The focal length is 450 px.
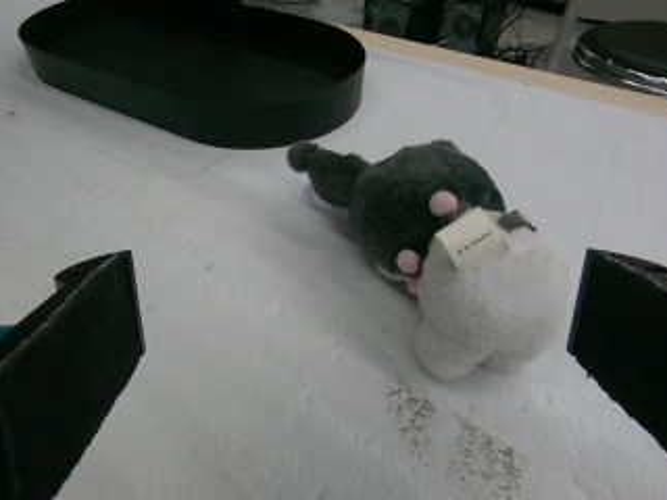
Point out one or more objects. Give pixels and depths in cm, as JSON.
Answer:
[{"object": "oval tray", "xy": [209, 111], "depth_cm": 26.6}]

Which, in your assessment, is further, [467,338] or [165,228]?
[165,228]

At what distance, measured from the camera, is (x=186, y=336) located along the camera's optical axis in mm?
182

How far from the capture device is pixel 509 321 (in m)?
0.143

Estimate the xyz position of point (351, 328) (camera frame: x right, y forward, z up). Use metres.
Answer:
(0.007, 0.189, -0.032)

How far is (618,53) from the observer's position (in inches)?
34.87

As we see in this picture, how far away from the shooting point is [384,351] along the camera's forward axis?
0.181 meters

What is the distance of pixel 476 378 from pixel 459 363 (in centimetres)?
2.2

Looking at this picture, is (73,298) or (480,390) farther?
(480,390)

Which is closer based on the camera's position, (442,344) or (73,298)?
(73,298)

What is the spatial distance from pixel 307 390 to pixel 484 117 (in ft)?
0.774

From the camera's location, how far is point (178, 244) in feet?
0.719

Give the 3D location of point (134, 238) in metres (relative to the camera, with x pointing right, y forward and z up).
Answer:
(-0.100, 0.221, 0.006)

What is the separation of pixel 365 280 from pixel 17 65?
36.4cm

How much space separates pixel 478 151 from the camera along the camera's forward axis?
0.288 meters

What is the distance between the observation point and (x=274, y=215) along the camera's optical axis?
9.35 inches

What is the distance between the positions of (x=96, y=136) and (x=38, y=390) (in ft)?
0.899

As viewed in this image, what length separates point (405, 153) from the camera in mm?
189
